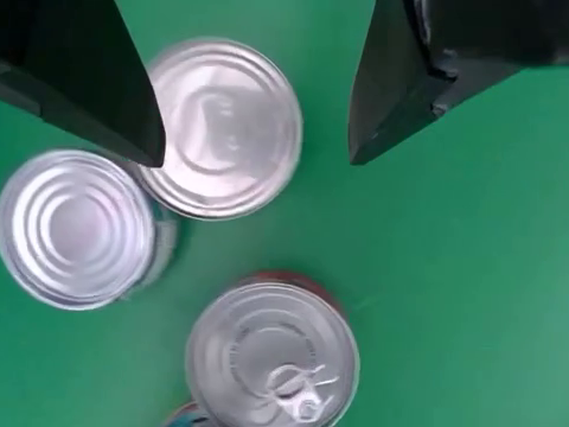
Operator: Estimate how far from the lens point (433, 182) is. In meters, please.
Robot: Roughly 0.215 m.
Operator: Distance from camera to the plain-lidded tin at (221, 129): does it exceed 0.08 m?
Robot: Yes.
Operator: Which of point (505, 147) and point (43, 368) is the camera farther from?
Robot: Point (43, 368).
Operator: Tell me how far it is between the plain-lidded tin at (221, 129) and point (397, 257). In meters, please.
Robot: Roughly 0.121 m.
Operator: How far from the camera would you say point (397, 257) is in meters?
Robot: Roughly 0.221 m.
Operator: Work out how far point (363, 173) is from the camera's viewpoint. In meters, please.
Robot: Roughly 0.218 m.
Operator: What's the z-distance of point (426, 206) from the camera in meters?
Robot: Roughly 0.217 m.
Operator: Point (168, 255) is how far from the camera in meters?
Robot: Roughly 0.222 m.
